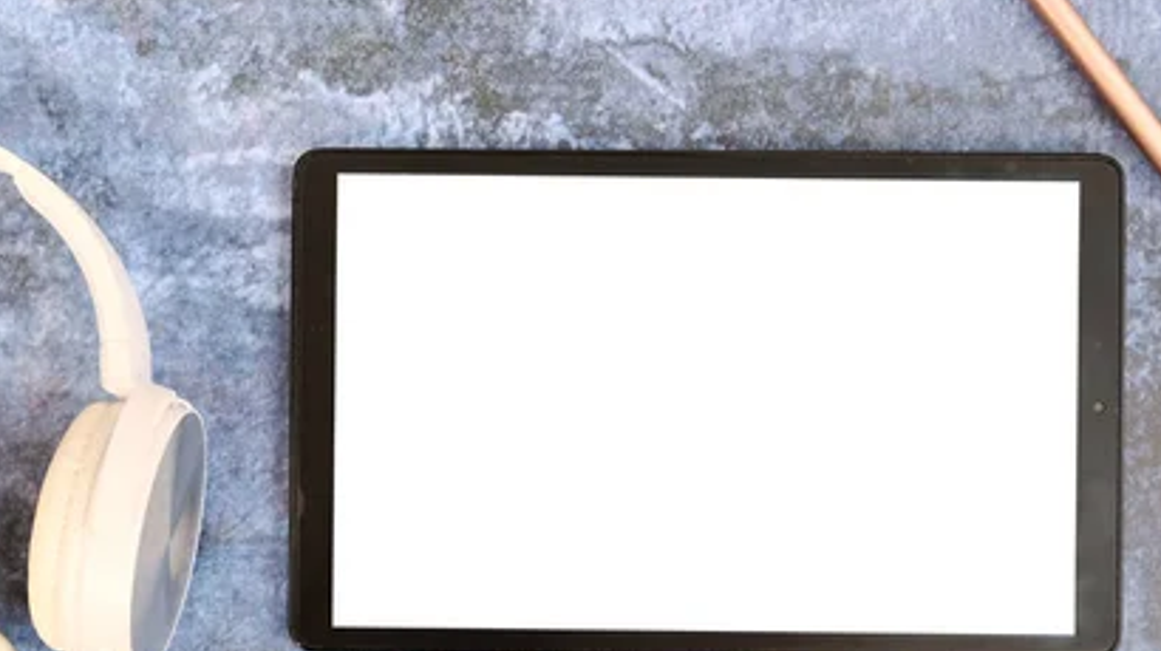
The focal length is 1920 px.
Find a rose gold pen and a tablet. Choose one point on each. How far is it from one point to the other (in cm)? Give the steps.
Rose gold pen: pixel (1068, 21), depth ≈ 58.3 cm
Tablet: pixel (709, 406), depth ≈ 58.1 cm
Difference across the image ≈ 16.0 cm
Depth difference = 58.3 − 58.1 = 0.2 cm
Straight-line distance = √(difference across the image² + depth difference²) = √(16.0² + 0.2²) = 16.0 cm
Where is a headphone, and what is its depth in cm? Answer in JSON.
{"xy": [77, 510], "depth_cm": 53.9}
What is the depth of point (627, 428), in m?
0.58
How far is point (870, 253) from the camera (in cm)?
57.9
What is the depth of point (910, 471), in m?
0.58
